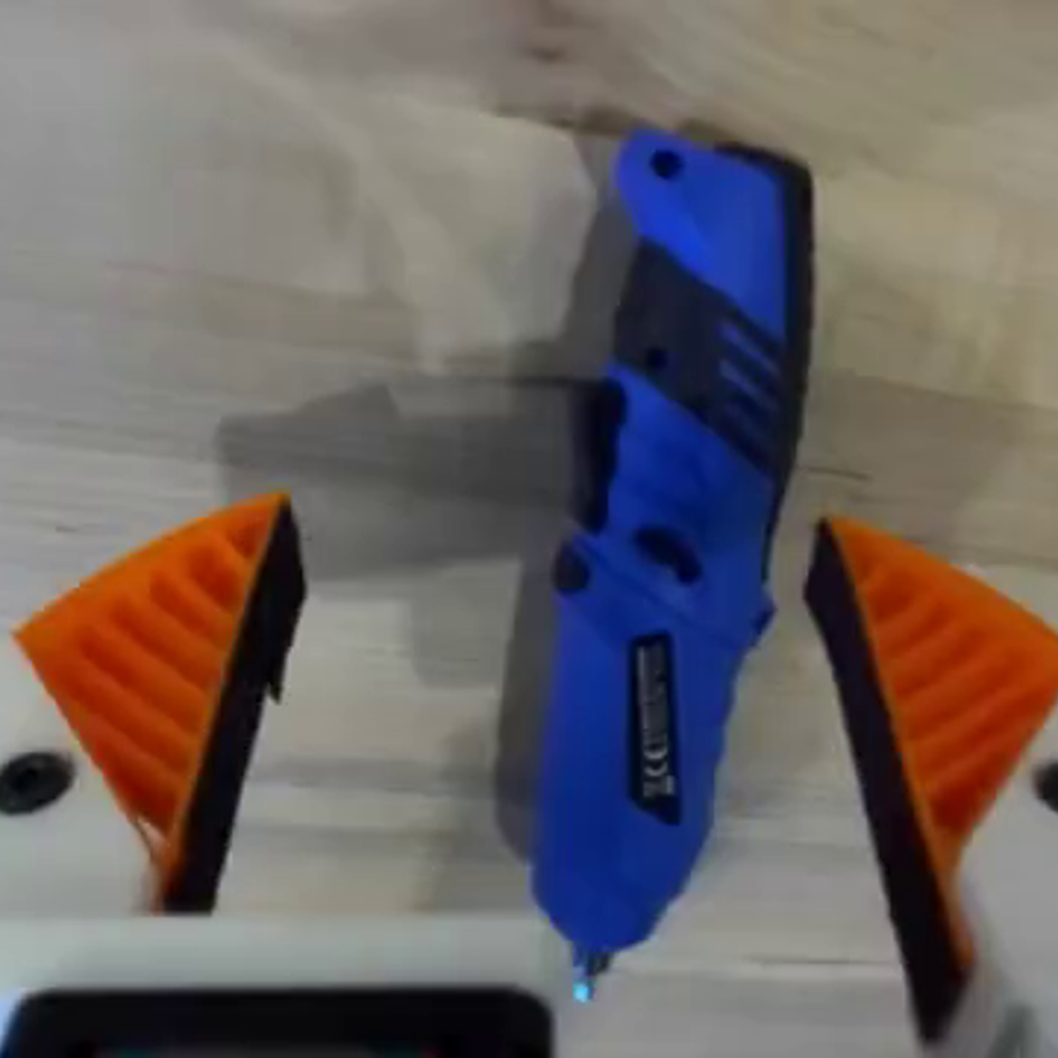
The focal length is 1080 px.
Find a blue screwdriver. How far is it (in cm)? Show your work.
Pixel: (692, 401)
Edge pixels: (558, 557), (764, 588)
Apparent span = sqrt((764 - 558)^2 + (588 - 557)^2) = 208 px
Physical span: about 4.9 cm
Distance = focal length * physical span / apparent span = 1080 * 4.9 / 208 = 25.4 cm
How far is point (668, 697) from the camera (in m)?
0.250
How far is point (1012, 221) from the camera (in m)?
0.269
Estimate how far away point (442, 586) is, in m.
0.276
